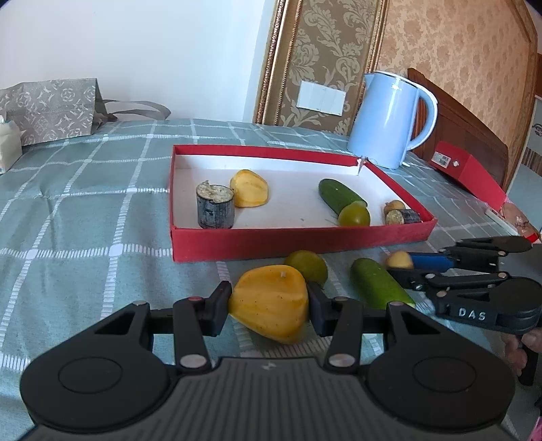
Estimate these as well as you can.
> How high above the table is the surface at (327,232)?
Its height is 2.8cm.
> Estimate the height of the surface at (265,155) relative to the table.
Its height is 2.3cm.
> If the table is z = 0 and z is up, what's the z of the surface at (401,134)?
It's 8.7cm up.
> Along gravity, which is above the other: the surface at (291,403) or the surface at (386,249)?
It's the surface at (291,403).
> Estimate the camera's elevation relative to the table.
The camera is at 14.2cm.
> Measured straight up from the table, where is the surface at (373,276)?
It's 2.4cm up.
